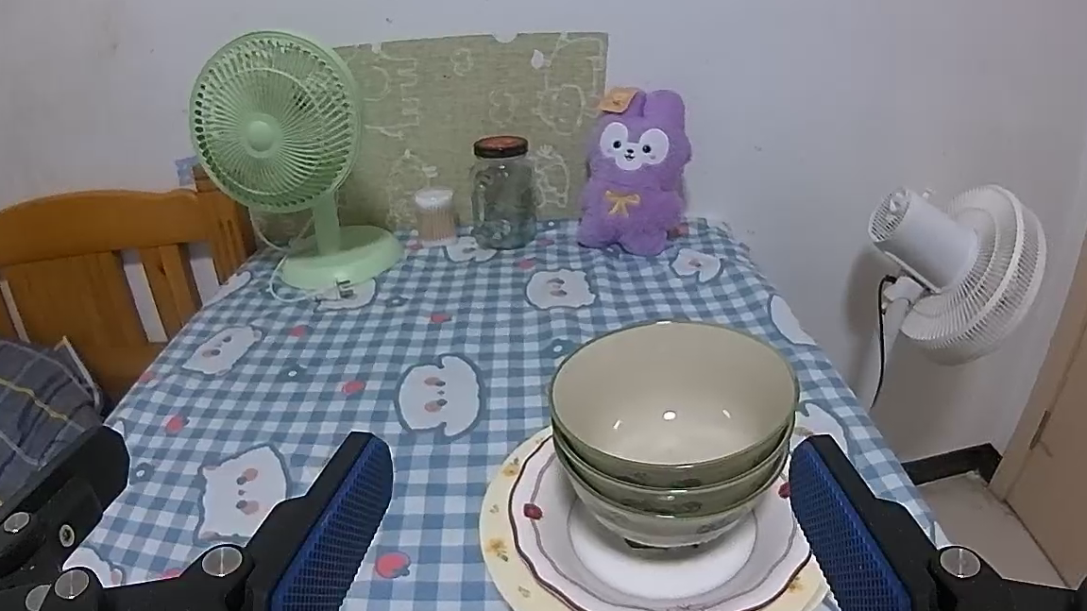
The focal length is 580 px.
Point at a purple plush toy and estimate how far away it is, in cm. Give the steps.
Pixel: (638, 154)
Edges: (626, 248), (647, 93)
Span in the image = sqrt((647 - 626)^2 + (248 - 93)^2) = 156 px
Actual span ≈ 21.3 cm
Depth = focal length * actual span / span in the image = 580 * 21.3 / 156 = 79.2 cm
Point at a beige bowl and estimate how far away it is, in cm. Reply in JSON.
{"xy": [665, 405], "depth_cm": 32.2}
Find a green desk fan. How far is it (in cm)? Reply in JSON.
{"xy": [276, 98], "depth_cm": 52.4}
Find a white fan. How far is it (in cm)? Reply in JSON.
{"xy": [969, 256], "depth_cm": 71.2}
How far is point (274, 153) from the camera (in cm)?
55.1
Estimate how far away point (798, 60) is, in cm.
77.9
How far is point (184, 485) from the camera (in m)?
0.362
